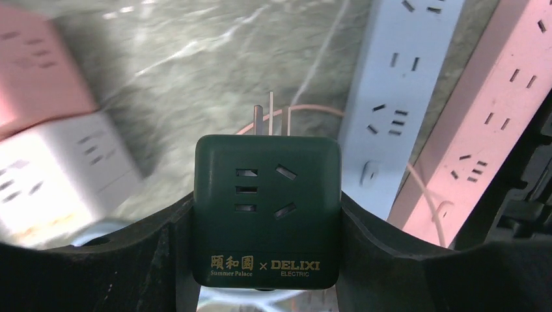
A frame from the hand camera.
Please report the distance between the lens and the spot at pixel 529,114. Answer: Approx. 17.9 centimetres.
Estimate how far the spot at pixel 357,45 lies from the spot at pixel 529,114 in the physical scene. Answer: Approx. 11.9 centimetres.
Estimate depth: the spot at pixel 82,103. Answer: Approx. 17.0 centimetres.
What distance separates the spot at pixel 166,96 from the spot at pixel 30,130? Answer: Approx. 7.5 centimetres.
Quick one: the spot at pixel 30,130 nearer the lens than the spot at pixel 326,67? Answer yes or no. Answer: Yes.
